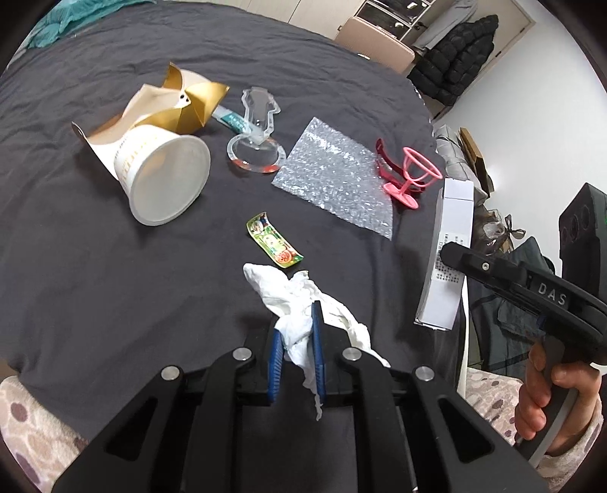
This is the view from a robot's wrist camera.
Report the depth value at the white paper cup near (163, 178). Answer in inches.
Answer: Close to 5.1 in.
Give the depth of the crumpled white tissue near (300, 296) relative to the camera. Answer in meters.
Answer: Somewhere near 0.120 m.
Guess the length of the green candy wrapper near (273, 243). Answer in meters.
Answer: Around 0.051 m, longest side.
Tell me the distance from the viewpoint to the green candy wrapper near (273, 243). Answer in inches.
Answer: It's about 7.2 in away.
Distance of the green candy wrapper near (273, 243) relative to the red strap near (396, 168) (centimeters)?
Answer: My estimate is 21.2 cm.
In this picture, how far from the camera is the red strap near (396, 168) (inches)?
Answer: I'd estimate 11.2 in.
